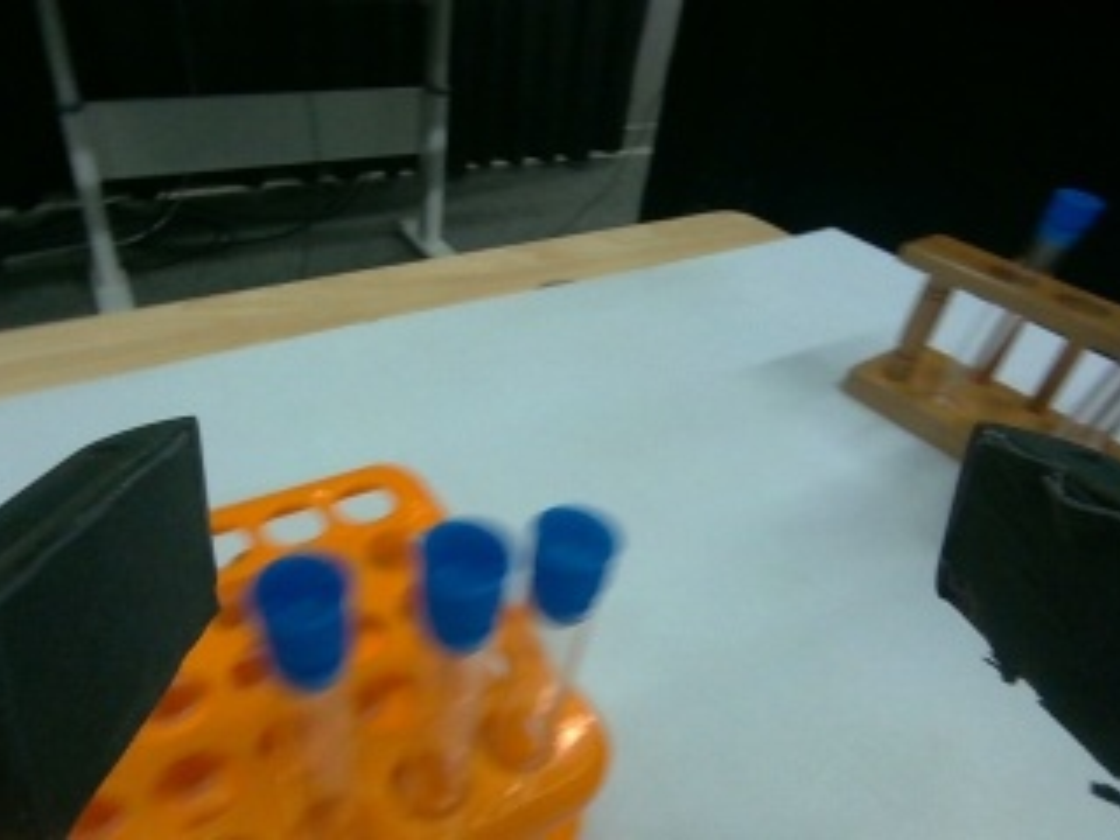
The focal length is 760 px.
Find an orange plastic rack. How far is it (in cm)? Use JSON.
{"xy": [201, 782], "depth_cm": 16.7}
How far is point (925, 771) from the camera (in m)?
0.23
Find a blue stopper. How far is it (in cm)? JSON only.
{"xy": [463, 558], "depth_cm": 12.2}
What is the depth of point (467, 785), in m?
0.17
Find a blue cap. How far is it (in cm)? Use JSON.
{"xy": [295, 593], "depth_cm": 12.1}
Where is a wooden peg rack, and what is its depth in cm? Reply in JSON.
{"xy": [915, 383], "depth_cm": 39.3}
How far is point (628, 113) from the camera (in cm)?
257.4
